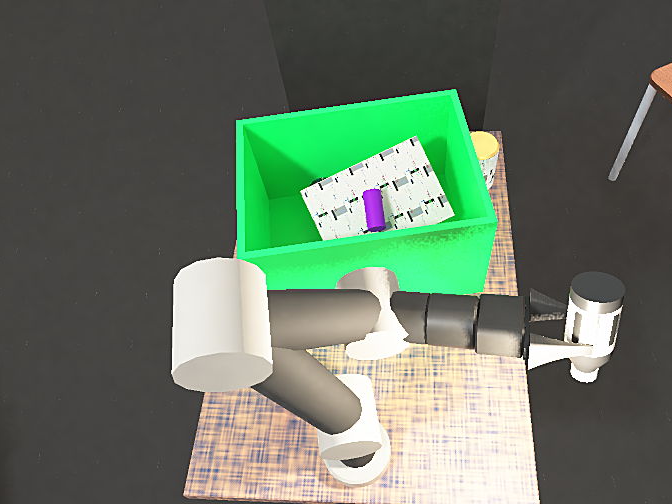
Is the book at (396, 184) less than 0.7 m away from where the picture was taken? Reply YES or NO.
NO.
If I drew a straight line from the bottle at (593, 320) to the book at (396, 184), how long would it be? A rough figure will do.
0.49 m.
What's the depth to the cylinder at (374, 210)? A rough figure will do.
0.97 m.
